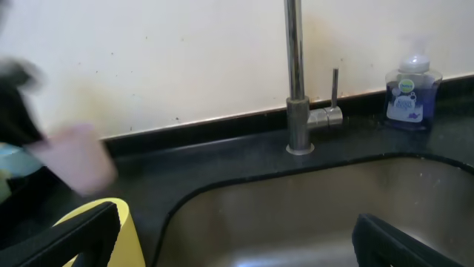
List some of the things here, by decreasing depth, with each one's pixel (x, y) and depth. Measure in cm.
soap dispenser bottle: [412, 88]; 43.7 cm
stainless steel sink: [307, 219]; 43.2 cm
metal faucet: [301, 120]; 40.8 cm
yellow cup: [127, 252]; 21.9 cm

